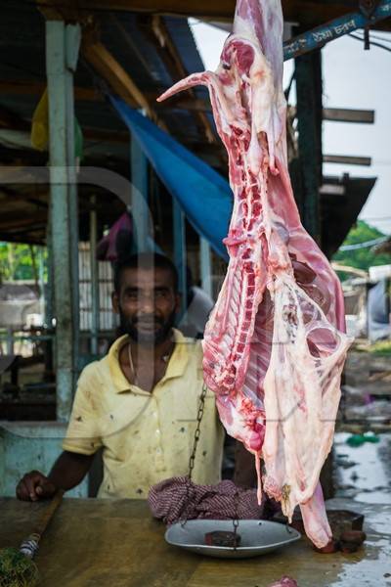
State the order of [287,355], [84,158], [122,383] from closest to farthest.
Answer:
1. [287,355]
2. [122,383]
3. [84,158]

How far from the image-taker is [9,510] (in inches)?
114

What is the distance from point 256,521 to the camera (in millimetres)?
2471

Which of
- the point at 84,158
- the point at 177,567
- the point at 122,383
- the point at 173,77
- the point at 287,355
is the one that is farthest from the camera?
the point at 84,158

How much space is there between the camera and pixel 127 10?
3.99 meters

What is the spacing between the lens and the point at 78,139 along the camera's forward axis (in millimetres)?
5258

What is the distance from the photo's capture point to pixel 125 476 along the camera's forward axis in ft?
11.1

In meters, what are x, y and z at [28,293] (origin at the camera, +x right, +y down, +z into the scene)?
(-2.31, -0.01, 10.41)

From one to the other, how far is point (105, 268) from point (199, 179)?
6528 mm

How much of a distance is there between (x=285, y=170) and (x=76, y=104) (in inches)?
199

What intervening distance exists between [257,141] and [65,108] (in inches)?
111

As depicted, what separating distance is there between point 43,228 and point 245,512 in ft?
34.6

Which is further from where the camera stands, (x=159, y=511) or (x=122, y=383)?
(x=122, y=383)

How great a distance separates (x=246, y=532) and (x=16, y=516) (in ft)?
3.03

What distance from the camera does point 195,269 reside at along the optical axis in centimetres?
1279

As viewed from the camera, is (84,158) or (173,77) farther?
(84,158)

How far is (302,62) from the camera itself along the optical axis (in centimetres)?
428

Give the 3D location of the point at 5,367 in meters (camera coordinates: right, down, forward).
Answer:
(-1.42, 0.55, 5.61)

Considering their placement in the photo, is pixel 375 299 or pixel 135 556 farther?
pixel 375 299

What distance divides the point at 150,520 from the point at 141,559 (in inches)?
14.7

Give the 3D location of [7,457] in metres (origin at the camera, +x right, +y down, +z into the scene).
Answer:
(-1.14, 0.99, 4.56)

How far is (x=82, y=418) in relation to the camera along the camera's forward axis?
349 centimetres

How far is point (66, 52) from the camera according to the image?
443 centimetres
